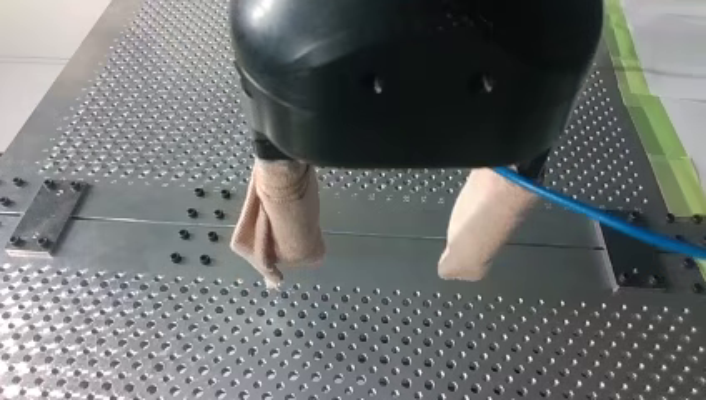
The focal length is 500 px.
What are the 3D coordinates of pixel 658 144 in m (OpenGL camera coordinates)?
(0.376, 0.090, -0.637)

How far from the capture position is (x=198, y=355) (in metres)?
0.459

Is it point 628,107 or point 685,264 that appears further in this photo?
point 628,107

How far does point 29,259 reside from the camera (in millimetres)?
522

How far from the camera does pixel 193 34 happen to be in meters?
0.781

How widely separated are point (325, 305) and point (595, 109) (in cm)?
45.8

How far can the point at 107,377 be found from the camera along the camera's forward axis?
446 millimetres

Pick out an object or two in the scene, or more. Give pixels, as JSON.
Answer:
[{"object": "cable", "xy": [600, 214]}]

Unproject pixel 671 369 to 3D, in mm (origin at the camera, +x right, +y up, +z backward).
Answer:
(280, -137, -454)

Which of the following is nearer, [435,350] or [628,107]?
[435,350]

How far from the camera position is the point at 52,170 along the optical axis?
600 mm

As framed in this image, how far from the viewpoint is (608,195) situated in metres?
0.583

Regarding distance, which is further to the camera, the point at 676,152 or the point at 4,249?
the point at 676,152

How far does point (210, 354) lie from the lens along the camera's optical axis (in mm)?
461

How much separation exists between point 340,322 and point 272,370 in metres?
0.076

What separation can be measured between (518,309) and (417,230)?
5.17 inches

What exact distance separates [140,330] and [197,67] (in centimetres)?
40.9

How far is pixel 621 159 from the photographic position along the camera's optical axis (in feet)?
2.036
